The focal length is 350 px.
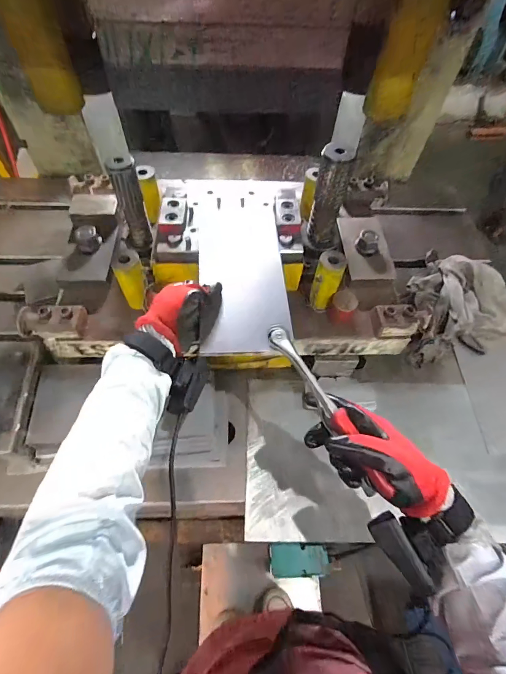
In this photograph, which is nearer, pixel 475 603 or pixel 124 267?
pixel 475 603

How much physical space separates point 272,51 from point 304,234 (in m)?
0.305

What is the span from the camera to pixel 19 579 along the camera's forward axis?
0.219 m

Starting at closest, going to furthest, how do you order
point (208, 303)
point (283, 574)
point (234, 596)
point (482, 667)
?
point (482, 667) < point (208, 303) < point (283, 574) < point (234, 596)

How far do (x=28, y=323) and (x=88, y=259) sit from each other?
0.160m

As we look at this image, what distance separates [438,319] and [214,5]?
2.136 feet

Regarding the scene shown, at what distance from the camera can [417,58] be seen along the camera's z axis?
28.2 cm

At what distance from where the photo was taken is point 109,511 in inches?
10.61

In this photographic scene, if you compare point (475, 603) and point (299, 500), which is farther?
point (299, 500)

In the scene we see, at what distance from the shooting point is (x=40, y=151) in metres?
0.890

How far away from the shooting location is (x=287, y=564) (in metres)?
1.090

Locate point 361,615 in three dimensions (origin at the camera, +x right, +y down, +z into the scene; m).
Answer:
(0.347, 0.887, 1.120)

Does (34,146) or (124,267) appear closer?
(124,267)

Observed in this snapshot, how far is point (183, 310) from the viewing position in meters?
0.419

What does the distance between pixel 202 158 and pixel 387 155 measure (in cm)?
72.6

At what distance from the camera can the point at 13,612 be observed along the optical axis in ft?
0.684

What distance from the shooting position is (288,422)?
0.611 meters

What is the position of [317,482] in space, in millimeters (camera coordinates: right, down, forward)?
(103, 232, 562)

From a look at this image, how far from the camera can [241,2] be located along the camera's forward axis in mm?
287

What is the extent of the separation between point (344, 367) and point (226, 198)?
0.350m

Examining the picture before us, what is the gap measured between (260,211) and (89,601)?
20.91 inches

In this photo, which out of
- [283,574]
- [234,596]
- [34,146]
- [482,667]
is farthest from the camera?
[234,596]

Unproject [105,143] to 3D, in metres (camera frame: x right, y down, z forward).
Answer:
(-0.407, -0.532, 0.968)
